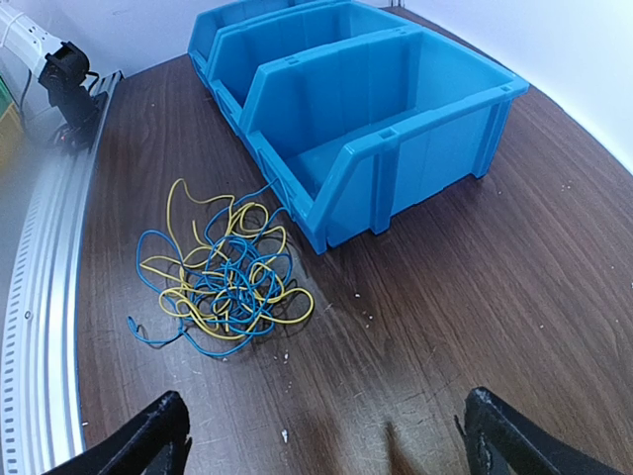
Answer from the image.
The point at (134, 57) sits 62.8 cm from the camera.
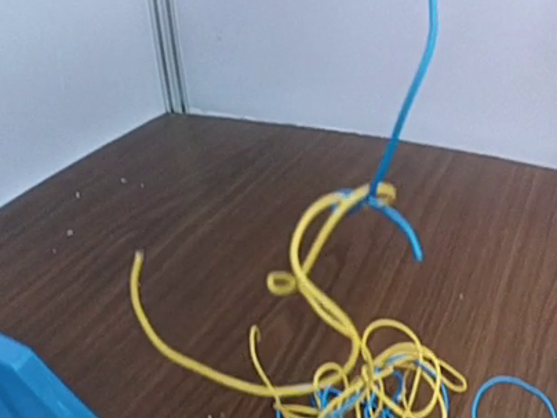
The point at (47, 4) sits 55.0 cm from the camera.
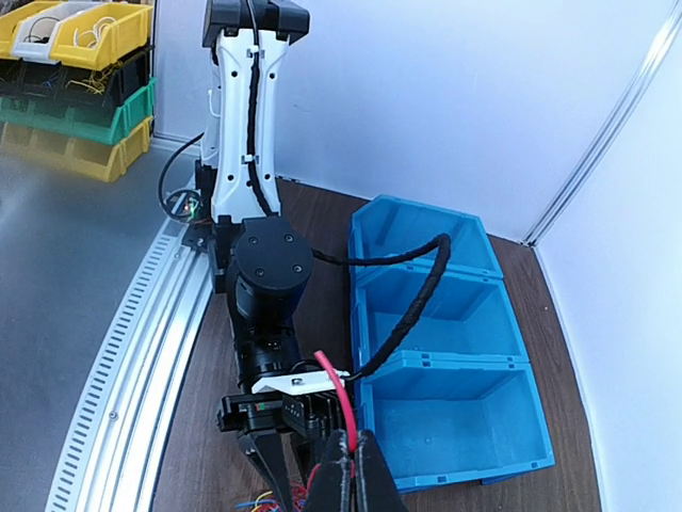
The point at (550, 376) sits 59.0 cm from the camera.
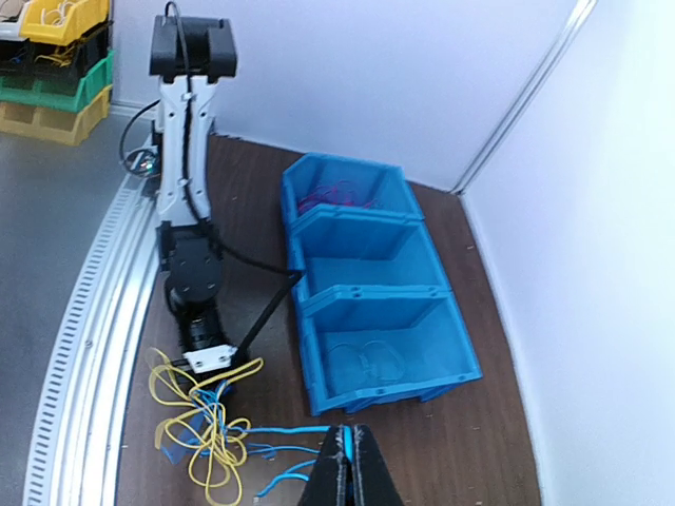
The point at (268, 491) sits 39.1 cm from the camera.
